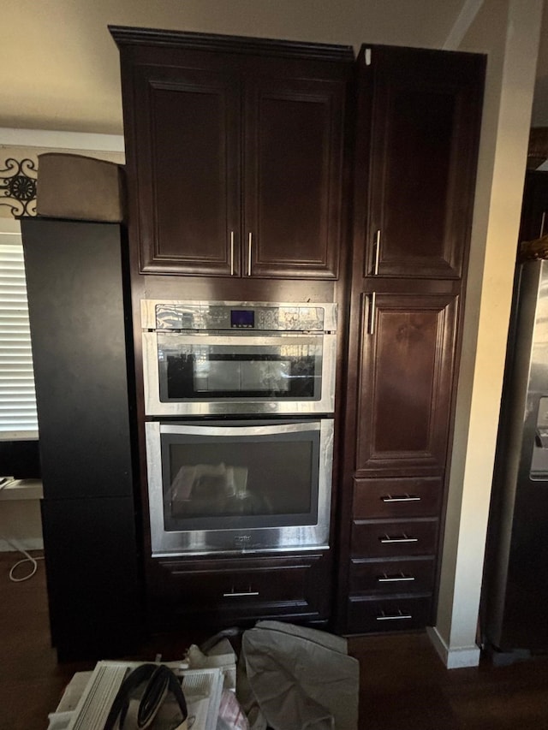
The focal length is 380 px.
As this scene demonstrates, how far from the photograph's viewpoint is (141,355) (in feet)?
5.00

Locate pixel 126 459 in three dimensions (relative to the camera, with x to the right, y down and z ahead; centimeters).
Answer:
(-59, 37, 152)

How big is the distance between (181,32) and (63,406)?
1424mm

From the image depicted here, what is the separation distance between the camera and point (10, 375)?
229 centimetres

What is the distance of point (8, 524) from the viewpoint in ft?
7.85

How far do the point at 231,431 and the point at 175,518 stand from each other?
1.49 ft

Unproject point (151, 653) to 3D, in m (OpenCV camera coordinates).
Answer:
(-0.53, 1.26, 1.67)

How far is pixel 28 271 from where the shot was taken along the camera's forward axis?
1.40m

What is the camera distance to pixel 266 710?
4.55ft

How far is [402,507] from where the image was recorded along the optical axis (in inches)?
65.7

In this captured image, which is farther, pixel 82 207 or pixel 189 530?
pixel 189 530

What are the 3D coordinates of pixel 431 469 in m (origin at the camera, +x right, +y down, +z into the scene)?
(0.68, 0.45, 1.66)

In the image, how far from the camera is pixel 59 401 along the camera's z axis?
4.80 feet

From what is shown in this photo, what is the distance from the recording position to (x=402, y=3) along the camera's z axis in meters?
1.37

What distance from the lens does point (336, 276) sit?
1554 mm

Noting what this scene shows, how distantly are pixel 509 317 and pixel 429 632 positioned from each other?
1.47 meters

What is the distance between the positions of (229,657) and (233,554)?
366 mm

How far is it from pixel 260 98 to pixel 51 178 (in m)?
0.82

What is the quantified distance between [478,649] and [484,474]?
0.79 meters
